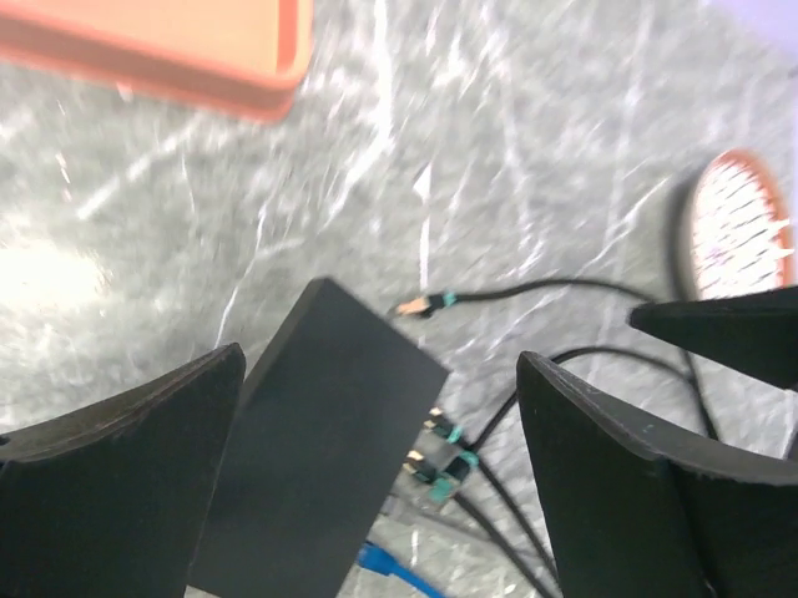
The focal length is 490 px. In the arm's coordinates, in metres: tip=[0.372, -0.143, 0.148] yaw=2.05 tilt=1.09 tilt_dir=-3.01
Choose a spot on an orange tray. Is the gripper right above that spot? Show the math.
Orange tray: at (90, 34)
Spot straight below the gripper: (262, 355)
Error right in the picture: about -0.084 m
Error up in the picture: about 0.133 m
Picture right, in the arm's axes = (cos(yaw), sin(yaw)) = (cos(2.05), sin(2.05)) = (-0.461, 0.887)
Picture up, in the arm's axes = (-sin(yaw), cos(yaw)) = (-0.887, -0.461)
Move = error right * picture right + error up * picture up = -0.084 * (-0.461, 0.887) + 0.133 * (-0.887, -0.461) = (-0.079, -0.136) m
New position = tip + move = (0.372, -0.143) + (-0.079, -0.136) = (0.293, -0.279) m
Length of the move = sqrt((-0.079)^2 + (-0.136)^2) = 0.157 m
Lined up (within 0.02 m)? 0.157 >= 0.02, so no
